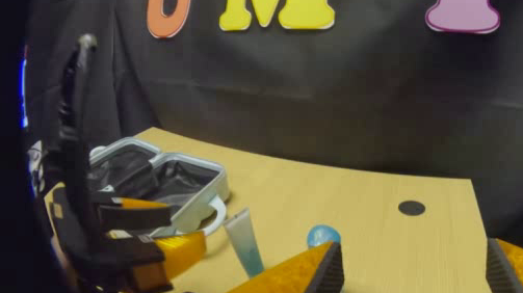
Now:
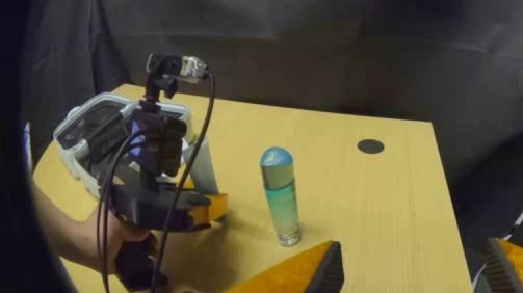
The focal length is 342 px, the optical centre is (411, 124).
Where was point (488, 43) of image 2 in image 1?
out of view
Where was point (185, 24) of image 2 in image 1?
[216, 77]
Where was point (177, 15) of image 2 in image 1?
[207, 66]
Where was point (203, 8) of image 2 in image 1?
[234, 63]
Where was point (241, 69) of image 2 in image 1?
[277, 126]
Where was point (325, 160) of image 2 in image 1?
[366, 219]
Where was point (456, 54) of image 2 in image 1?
[495, 111]
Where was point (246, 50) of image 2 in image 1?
[282, 107]
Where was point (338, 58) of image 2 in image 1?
[376, 117]
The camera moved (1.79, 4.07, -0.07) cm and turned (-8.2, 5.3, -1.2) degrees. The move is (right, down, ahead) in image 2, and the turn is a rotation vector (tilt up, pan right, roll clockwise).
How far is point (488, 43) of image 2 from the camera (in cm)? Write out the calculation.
In image 1: out of view, so can't triangulate
Depth by eye ≈ 75.0 cm
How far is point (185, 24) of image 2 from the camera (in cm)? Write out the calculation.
In image 1: (216, 77)
Lens distortion: too large to triangulate
Depth by eye ≈ 69.4 cm
